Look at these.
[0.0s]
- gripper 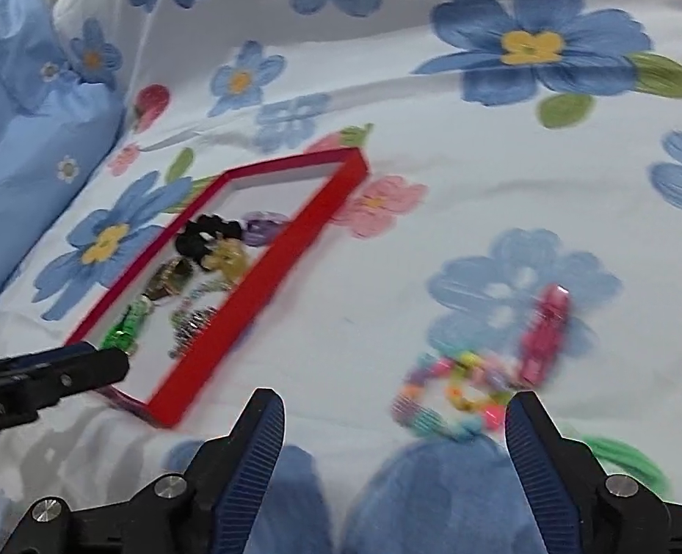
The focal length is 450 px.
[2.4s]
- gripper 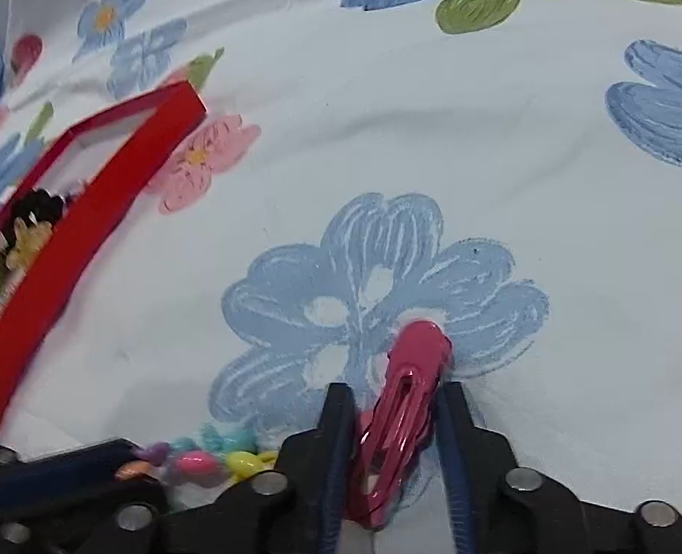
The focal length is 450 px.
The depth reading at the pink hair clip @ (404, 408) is 11 cm.
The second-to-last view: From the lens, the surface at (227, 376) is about 28 cm away.
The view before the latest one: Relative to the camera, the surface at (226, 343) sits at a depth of 30 cm.
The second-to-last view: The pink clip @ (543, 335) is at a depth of 21 cm.
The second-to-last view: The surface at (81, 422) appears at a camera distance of 27 cm.
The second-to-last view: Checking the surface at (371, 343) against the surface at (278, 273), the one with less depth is the surface at (371, 343).
